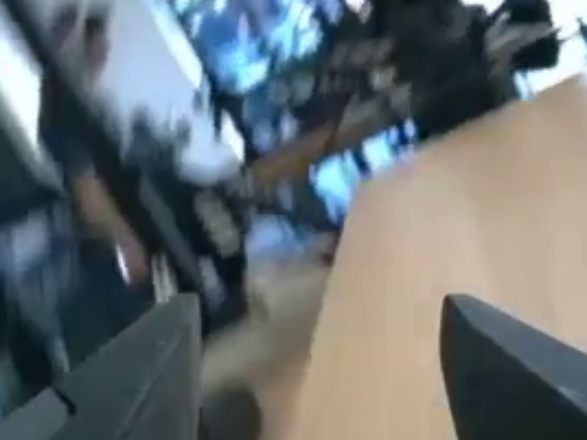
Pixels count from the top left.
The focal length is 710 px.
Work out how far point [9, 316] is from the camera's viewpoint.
87.8 cm
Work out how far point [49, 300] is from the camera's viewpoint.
94.1 cm
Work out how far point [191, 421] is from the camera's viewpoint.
9.4 cm
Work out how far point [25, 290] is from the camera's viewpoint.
91.5 cm
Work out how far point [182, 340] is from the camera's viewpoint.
8.6 cm
